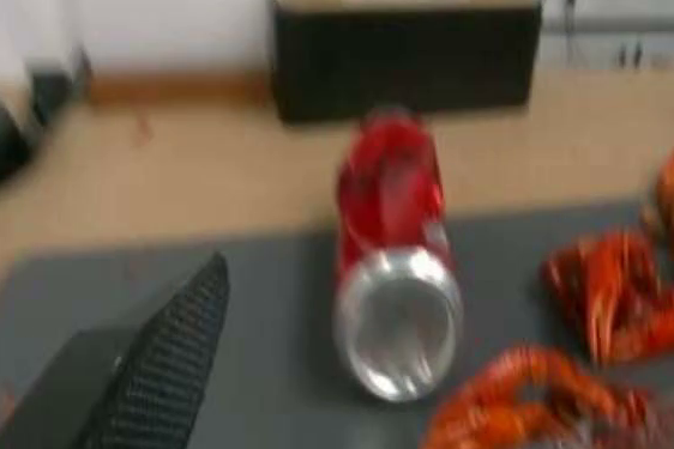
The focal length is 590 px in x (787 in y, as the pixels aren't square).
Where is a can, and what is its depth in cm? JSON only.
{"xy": [399, 317], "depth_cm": 23.3}
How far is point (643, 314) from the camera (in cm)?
27.8
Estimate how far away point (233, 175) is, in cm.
41.4
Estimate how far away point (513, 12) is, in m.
0.494
